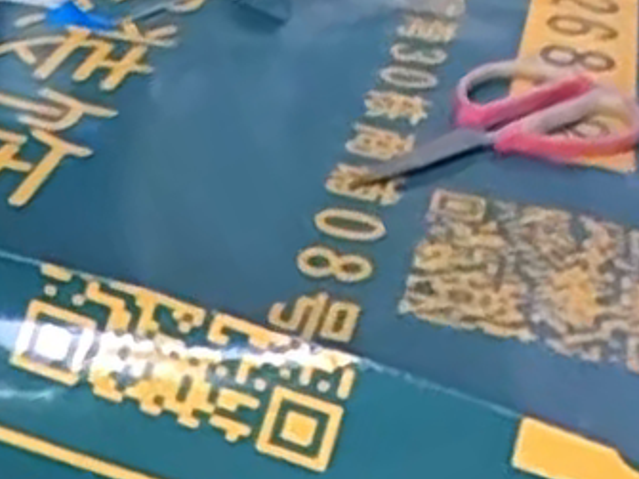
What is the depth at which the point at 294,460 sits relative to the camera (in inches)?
17.46

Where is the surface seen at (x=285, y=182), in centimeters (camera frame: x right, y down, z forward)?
(-2.3, -3.7, 84.8)

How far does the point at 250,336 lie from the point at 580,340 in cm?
15.8

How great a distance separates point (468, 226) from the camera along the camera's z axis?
616 mm

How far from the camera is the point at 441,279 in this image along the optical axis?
57.2cm

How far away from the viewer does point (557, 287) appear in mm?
582

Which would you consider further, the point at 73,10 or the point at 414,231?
the point at 73,10

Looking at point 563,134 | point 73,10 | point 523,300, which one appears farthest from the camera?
point 73,10

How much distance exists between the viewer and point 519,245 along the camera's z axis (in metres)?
0.605

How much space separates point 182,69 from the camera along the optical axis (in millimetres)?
786

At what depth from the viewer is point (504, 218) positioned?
0.624 metres

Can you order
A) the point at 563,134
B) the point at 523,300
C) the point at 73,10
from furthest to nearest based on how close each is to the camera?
1. the point at 73,10
2. the point at 563,134
3. the point at 523,300

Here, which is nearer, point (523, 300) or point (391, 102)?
point (523, 300)

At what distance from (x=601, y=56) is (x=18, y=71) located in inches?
13.71

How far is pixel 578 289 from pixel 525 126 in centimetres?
14.3

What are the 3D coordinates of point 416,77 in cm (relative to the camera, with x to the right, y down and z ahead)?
(5.3, -9.2, 75.6)

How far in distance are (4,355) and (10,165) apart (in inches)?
7.79

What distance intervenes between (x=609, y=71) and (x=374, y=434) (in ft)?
1.326

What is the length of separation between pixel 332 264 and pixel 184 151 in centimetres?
26.0

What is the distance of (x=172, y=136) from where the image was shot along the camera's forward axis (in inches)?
31.45

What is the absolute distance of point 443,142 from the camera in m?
0.675

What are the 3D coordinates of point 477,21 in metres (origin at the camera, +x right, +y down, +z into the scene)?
(0.097, -0.137, 0.851)
